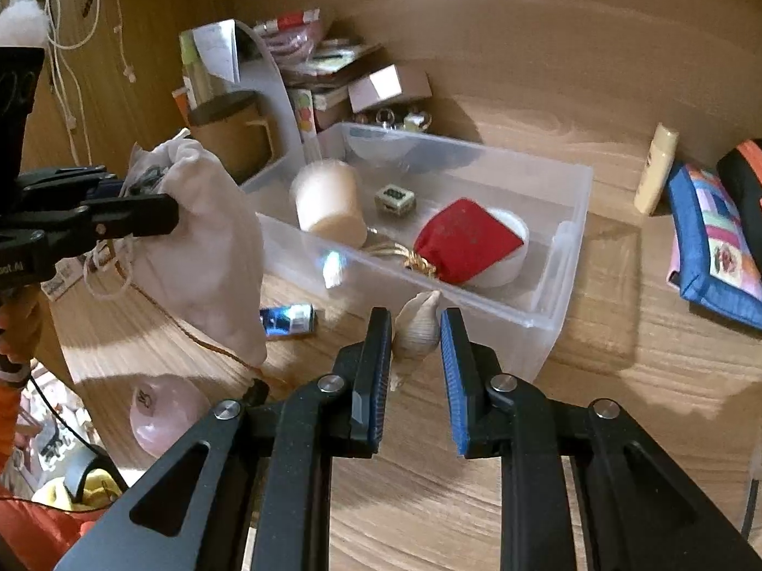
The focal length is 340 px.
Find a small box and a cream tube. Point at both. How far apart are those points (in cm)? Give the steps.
Small box: at (395, 199), depth ≈ 31.8 cm
Cream tube: at (658, 168), depth ≈ 27.1 cm
Offset in the image plane ≈ 26.9 cm
Depth offset = 31.8 - 27.1 = 4.7 cm
Total distance = sqrt(offset in the image plane^2 + depth offset^2) = sqrt(26.9^2 + 4.7^2) = 27.3 cm
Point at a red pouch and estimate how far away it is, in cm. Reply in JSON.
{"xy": [466, 245], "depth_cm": 23.6}
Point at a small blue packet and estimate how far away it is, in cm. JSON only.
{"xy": [287, 319], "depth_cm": 23.3}
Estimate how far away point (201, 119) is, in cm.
31.4
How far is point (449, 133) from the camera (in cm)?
41.9
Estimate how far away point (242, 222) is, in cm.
15.4
